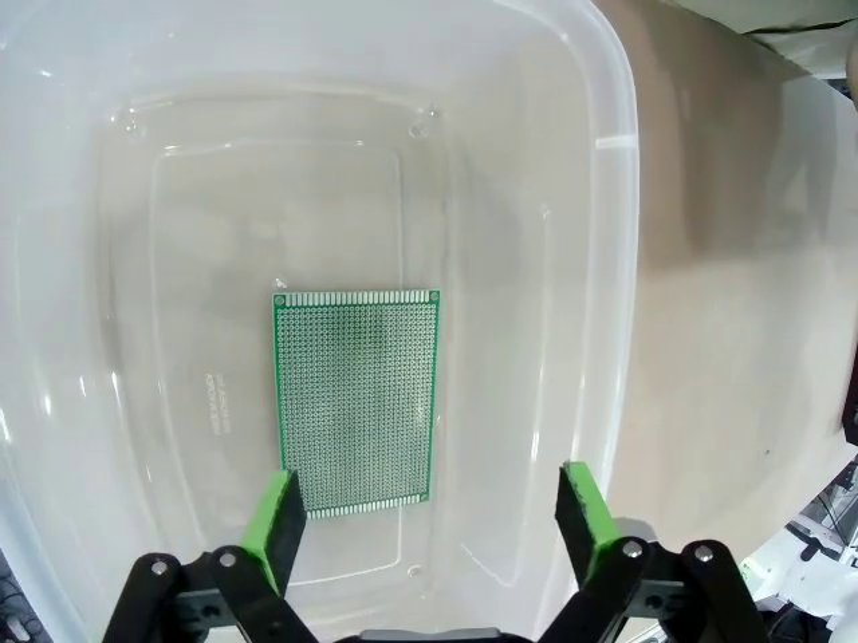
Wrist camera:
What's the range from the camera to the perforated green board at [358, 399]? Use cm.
~23.6 cm
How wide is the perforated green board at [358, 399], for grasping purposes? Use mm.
~81 mm
